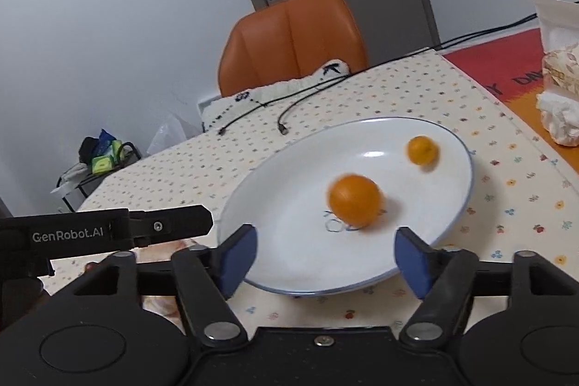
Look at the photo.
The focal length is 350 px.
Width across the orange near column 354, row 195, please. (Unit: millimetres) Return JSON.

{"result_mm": 40}

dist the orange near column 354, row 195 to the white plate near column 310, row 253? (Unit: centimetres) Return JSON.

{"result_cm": 5.7}

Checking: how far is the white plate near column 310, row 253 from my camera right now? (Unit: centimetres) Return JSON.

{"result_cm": 25.4}

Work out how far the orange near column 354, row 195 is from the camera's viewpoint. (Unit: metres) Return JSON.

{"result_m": 0.245}

